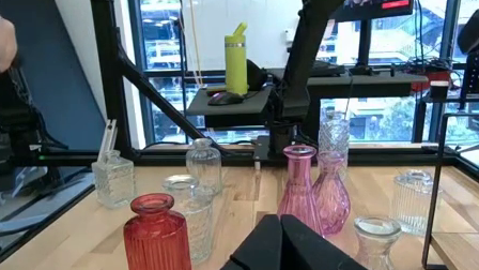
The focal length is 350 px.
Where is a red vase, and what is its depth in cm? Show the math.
Position in the image: (154, 231)
Edge pixels: (126, 252), (187, 244)
Size in the image = sqrt((187 - 126)^2 + (252 - 244)^2) = 62 px
Actual size ≈ 4.8 cm
Distance = focal length * actual size / size in the image = 350 * 4.8 / 62 = 27.1 cm
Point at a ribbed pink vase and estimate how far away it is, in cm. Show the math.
Position in the image: (333, 201)
Edge pixels: (326, 151), (336, 233)
Size in the image = sqrt((336 - 326)^2 + (233 - 151)^2) = 83 px
Actual size ≈ 11.5 cm
Distance = focal length * actual size / size in the image = 350 * 11.5 / 83 = 48.5 cm
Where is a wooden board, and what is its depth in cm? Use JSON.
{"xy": [68, 266], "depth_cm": 42.8}
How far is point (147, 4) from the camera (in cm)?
339.2
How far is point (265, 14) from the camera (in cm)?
300.6
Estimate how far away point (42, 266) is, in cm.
42.9
